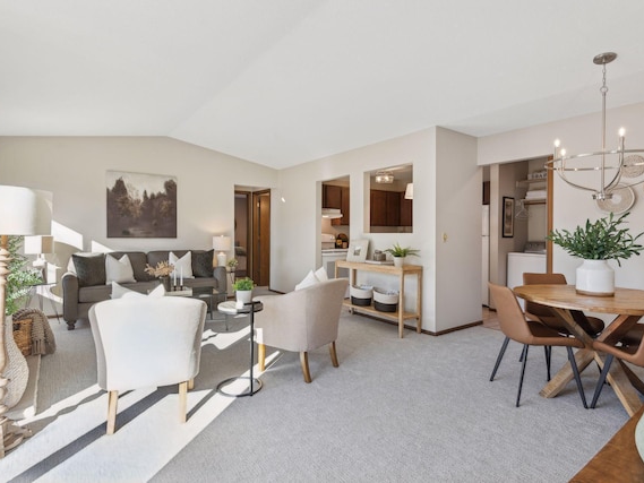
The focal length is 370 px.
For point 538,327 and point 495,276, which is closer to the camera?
point 538,327

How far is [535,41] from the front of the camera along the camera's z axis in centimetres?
284

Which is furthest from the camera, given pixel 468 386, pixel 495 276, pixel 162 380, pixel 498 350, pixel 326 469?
pixel 495 276

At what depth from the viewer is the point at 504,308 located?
2.87 meters

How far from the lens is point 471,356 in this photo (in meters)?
3.76

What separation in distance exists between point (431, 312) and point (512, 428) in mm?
2222

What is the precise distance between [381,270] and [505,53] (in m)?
2.68

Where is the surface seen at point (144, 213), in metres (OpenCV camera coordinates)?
(-2.91, -0.46, 6.05)

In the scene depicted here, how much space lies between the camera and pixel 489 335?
4570 mm

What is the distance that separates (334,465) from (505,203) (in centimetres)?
530

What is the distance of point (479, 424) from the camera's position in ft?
7.96

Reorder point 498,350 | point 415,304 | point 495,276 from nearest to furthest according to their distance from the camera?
point 498,350 → point 415,304 → point 495,276

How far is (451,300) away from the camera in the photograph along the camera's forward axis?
4.74 meters

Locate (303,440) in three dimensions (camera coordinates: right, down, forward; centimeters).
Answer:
(-11, 118, 221)

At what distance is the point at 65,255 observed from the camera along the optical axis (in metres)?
5.37

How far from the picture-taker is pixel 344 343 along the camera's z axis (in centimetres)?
416

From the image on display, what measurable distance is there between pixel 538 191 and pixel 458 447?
5.07m

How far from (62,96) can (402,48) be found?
3.36 meters

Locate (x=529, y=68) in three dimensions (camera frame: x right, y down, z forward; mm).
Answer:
(1738, -1455, 3196)

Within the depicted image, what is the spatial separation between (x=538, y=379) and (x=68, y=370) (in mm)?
4055

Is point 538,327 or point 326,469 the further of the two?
point 538,327

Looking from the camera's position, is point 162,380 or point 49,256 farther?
point 49,256

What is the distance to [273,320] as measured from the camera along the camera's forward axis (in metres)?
3.15
